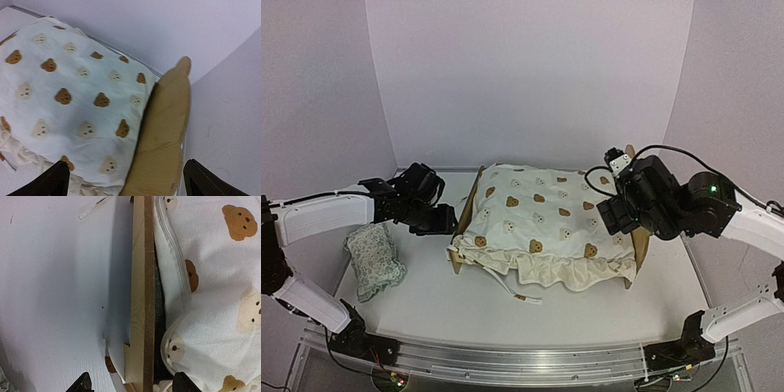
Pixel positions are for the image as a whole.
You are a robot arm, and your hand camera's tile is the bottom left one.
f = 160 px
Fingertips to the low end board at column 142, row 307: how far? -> 2.6 inches
